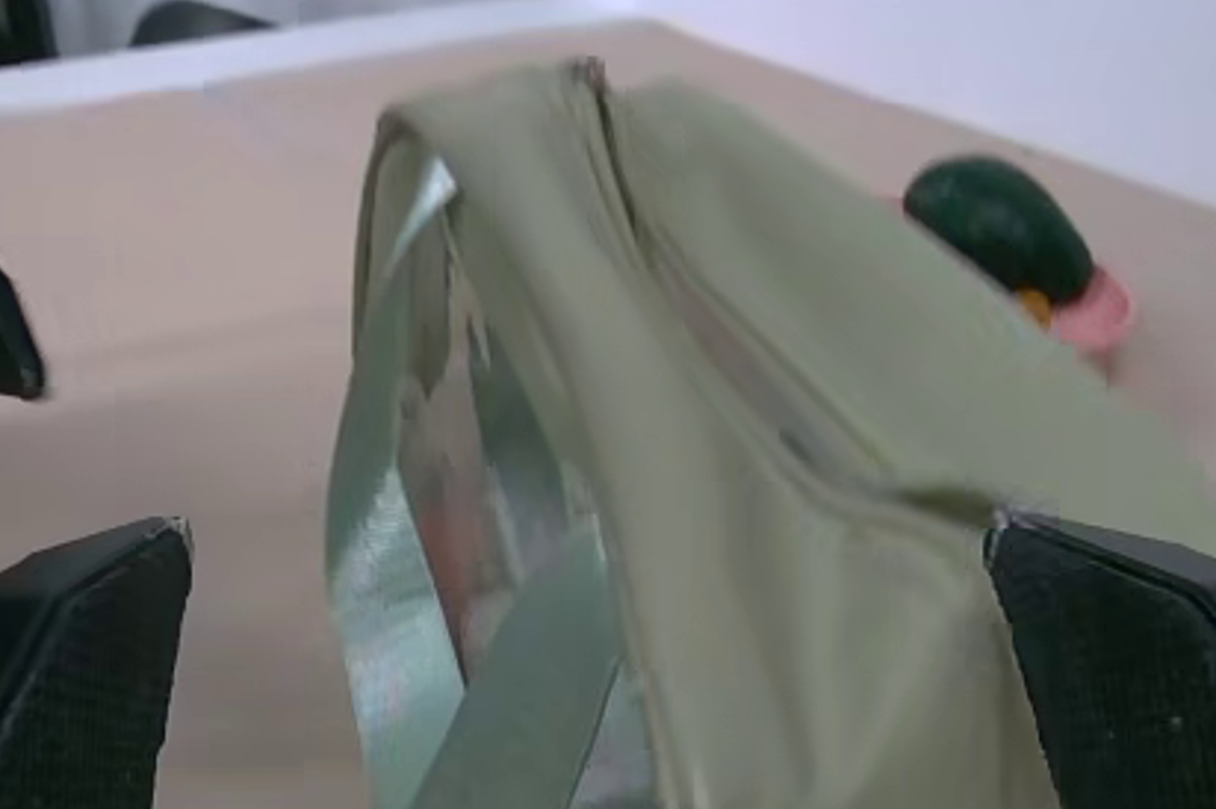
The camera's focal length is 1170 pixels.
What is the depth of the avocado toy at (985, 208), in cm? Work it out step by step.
Actual size ≈ 8.8 cm
Edges: (930, 167), (1089, 284)
Size in pixels = √((1089 - 930)² + (284 - 167)²) = 197 px
Depth = focal length × actual size / size in pixels = 1170 × 8.8 / 197 = 52.3 cm
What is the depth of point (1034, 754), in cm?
9.6
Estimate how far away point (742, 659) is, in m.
0.10
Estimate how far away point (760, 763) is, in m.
0.10
